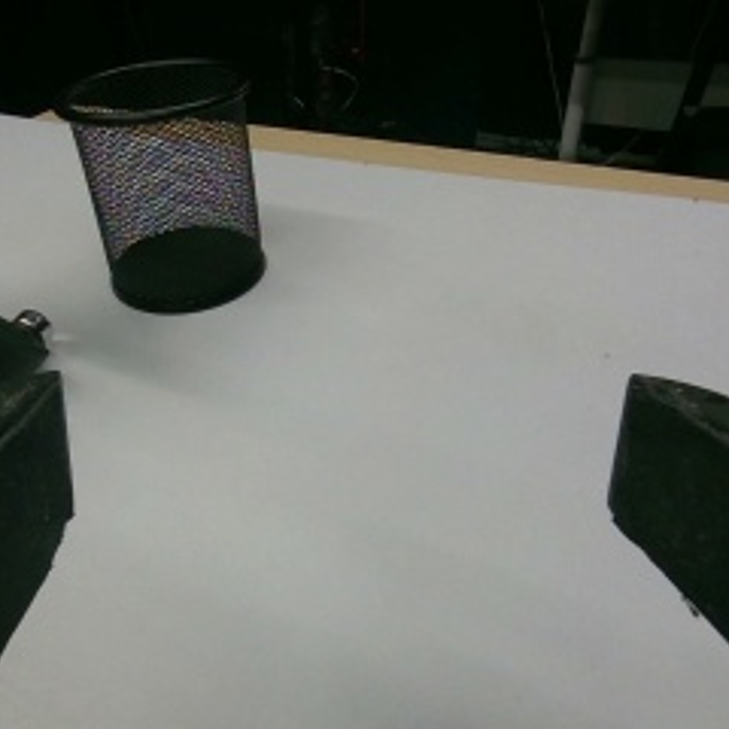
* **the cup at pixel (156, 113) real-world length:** 4.9 inches.
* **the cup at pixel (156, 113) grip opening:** 2.9 inches.
